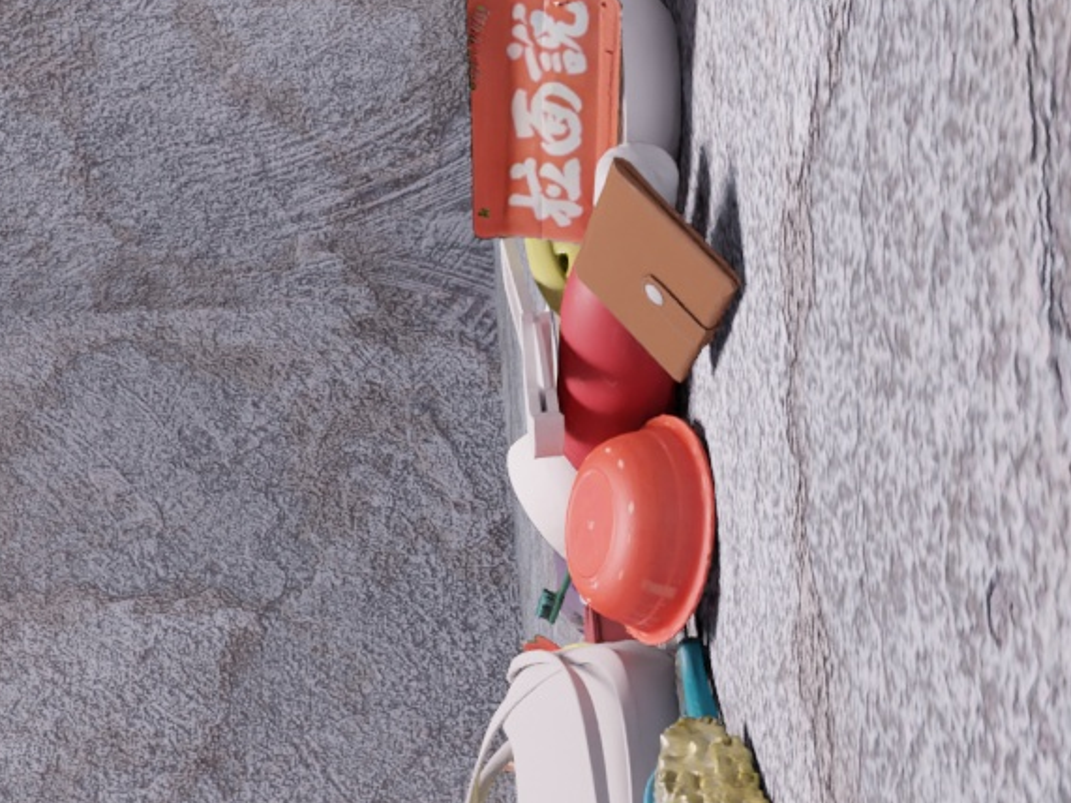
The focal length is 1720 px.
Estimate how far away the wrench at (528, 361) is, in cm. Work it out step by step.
Edge pixels: (522, 240), (539, 457)
Physical span across the view ≈ 13.7 cm
Span in pixels = sqrt((539 - 522)^2 + (457 - 240)^2) = 218 px
Distance from the camera = focal length * physical span / span in pixels = 1720 * 13.7 / 218 = 108.1 cm
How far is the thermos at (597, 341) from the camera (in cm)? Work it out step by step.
Edge pixels: (615, 148), (615, 437)
Physical span across the view ≈ 16.4 cm
Span in pixels = 437 - 148 = 289 px
Distance from the camera = focal length * physical span / span in pixels = 1720 * 16.4 / 289 = 97.6 cm
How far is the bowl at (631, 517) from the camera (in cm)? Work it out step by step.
Edge pixels: (660, 415), (660, 646)
Physical span across the view ≈ 12.9 cm
Span in pixels = 646 - 415 = 231 px
Distance from the camera = focal length * physical span / span in pixels = 1720 * 12.9 / 231 = 96.1 cm
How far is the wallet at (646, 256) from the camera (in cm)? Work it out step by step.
Edge pixels: (613, 158), (681, 381)
Physical span across the view ≈ 11.6 cm
Span in pixels = sqrt((681 - 613)^2 + (381 - 158)^2) = 233 px
Distance from the camera = focal length * physical span / span in pixels = 1720 * 11.6 / 233 = 85.6 cm
